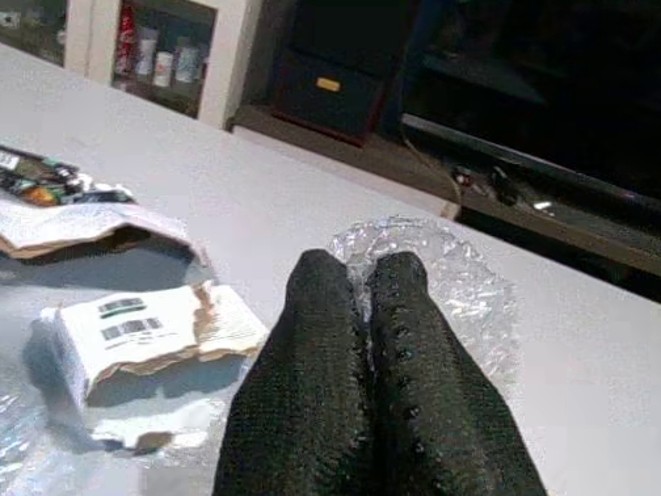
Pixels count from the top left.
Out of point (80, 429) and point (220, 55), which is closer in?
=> Point (80, 429).
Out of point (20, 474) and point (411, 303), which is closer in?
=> Point (411, 303).
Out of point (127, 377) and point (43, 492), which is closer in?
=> Point (43, 492).
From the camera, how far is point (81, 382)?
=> 239mm.
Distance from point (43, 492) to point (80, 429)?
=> 35mm.
